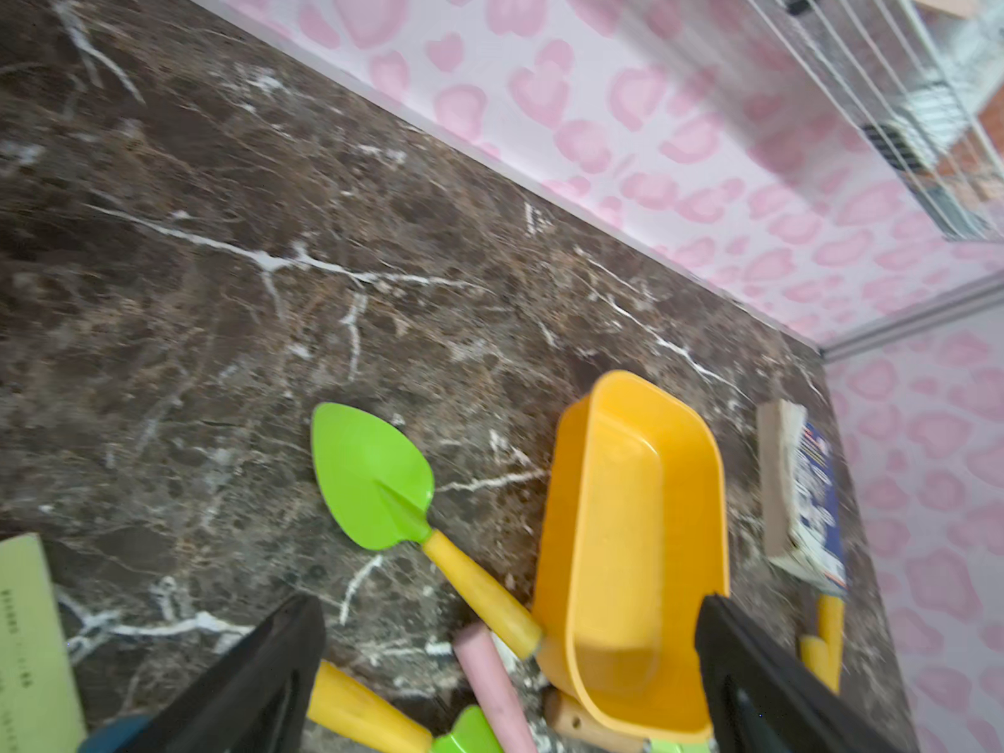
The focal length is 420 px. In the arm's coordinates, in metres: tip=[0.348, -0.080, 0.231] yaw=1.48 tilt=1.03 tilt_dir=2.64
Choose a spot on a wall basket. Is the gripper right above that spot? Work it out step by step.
Wall basket: at (940, 164)
Where the gripper would land: (313, 600)
Gap right in the image ~ 0.311 m
Gap up in the image ~ 0.255 m
Image right, in the arm's axes = (cos(yaw), sin(yaw)) = (cos(1.48), sin(1.48)) = (0.091, 0.996)
Image up, in the arm's axes = (-sin(yaw), cos(yaw)) = (-0.996, 0.091)
Move = gap right * image right + gap up * image up = 0.311 * (0.091, 0.996) + 0.255 * (-0.996, 0.091) = (-0.226, 0.333) m
Target = tip + move = (0.348, -0.080) + (-0.226, 0.333) = (0.122, 0.253) m
Length of the move = sqrt((-0.226)**2 + 0.333**2) = 0.402 m
Lined up (within 0.02 m)? 0.402 >= 0.02, so no
